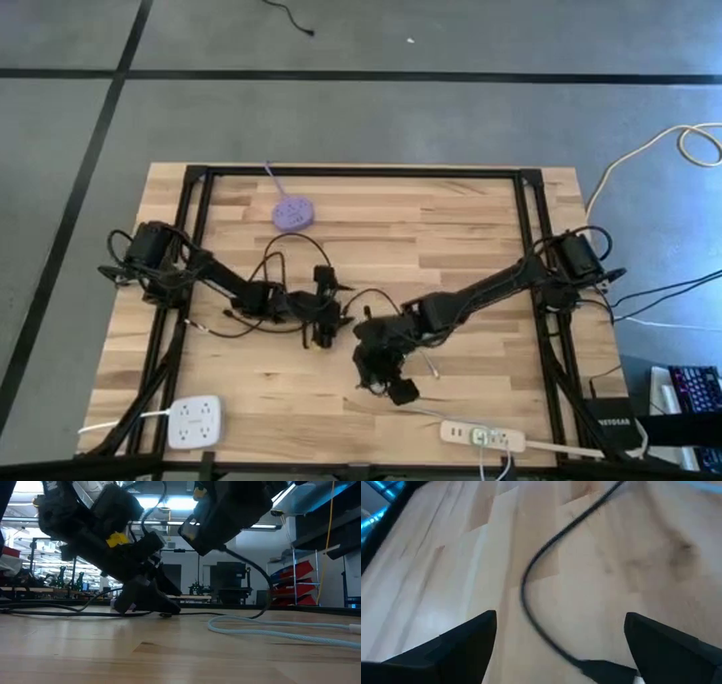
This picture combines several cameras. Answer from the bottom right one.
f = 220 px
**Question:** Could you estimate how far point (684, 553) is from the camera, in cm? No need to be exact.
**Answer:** About 13 centimeters.

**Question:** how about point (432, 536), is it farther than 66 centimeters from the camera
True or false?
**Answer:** False.

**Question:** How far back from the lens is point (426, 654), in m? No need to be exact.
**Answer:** About 0.06 meters.

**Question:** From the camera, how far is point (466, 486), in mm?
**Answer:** About 369 millimeters.

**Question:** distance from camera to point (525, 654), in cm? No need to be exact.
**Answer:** About 14 centimeters.

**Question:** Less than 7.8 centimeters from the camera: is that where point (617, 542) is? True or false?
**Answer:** False.

